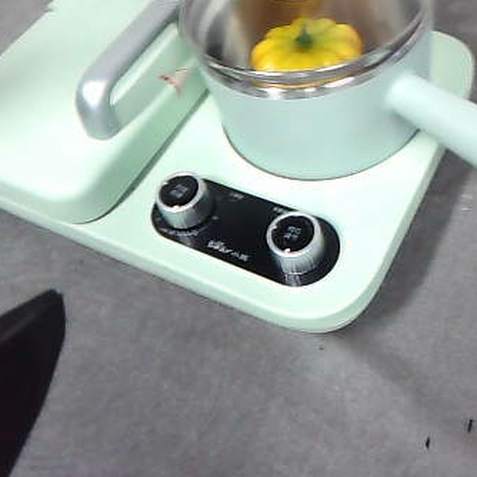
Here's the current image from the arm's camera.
If the image is turned a quarter turn counterclockwise, does the knob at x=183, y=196 end up higher or lower than the yellow pumpkin?
Answer: lower
If the knob's image x-coordinate (increasing rightward) were mistakenly reported using the yellow pumpkin's, would the value be too large or too small?
Answer: too large
